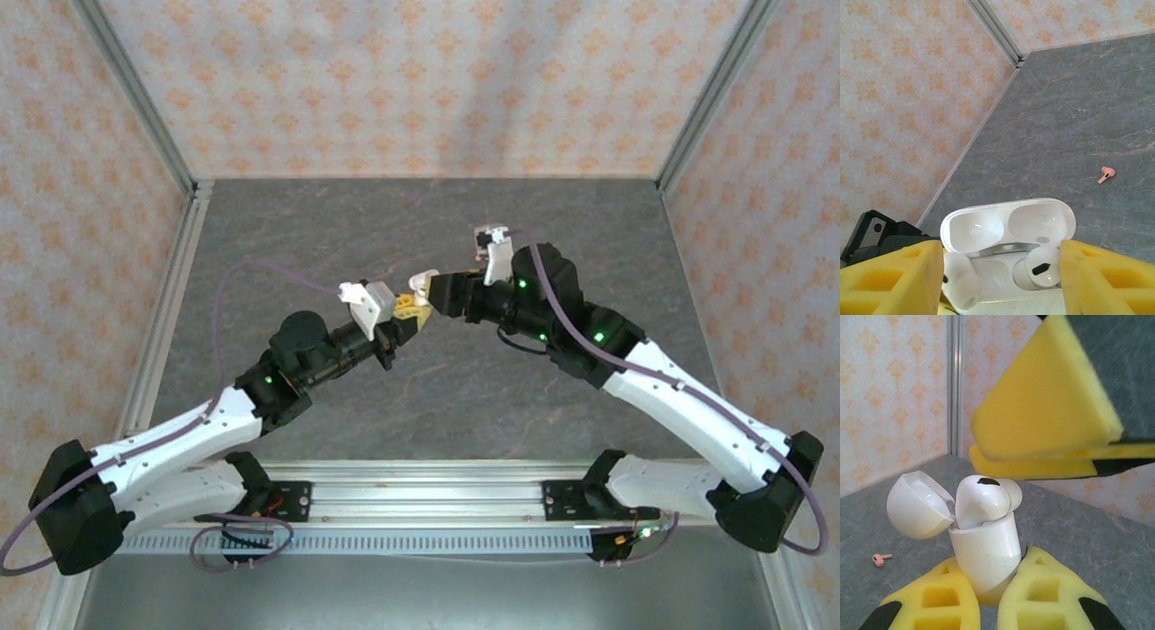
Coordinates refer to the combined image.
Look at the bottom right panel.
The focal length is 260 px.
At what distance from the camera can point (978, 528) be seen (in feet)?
0.231

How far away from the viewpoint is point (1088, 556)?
51.2 centimetres

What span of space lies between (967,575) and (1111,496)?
699mm

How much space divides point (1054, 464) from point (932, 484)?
7.0 centimetres

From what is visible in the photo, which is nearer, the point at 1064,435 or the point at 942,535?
the point at 1064,435

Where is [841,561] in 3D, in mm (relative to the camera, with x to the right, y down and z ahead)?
(-276, 157, 440)

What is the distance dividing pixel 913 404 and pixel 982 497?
74.0 cm

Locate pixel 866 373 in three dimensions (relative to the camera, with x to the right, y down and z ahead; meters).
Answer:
(-0.310, -0.234, 0.595)

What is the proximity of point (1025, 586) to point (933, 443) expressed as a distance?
2.730ft

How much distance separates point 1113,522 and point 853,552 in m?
0.566

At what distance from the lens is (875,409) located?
2.108 ft

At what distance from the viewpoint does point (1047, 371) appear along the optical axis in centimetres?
6.2

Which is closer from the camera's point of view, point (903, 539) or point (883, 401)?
point (903, 539)

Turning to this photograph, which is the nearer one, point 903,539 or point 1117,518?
point 903,539

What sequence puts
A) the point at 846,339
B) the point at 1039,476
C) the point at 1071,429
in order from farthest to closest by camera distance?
the point at 846,339, the point at 1039,476, the point at 1071,429

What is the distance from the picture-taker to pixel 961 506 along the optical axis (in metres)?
0.075

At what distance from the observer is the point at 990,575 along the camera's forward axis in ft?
0.236

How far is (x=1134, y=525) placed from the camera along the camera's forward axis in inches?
24.35

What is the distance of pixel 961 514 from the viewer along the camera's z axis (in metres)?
0.075

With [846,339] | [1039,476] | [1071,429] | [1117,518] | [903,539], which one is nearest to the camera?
[1071,429]

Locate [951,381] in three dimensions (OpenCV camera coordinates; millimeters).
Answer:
(-146, -292, 817)

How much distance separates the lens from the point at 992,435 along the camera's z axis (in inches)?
2.94
